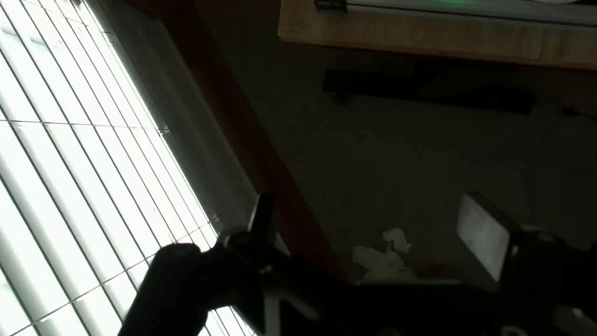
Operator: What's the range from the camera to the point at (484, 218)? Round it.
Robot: About 14 cm.
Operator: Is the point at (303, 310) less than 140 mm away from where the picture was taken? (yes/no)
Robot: yes
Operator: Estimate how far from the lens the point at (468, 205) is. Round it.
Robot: 15 cm.
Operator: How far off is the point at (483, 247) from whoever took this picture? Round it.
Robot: The depth is 14 cm.
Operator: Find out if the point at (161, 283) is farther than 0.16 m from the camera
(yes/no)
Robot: no
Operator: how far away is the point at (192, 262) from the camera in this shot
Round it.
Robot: 10 cm or so.
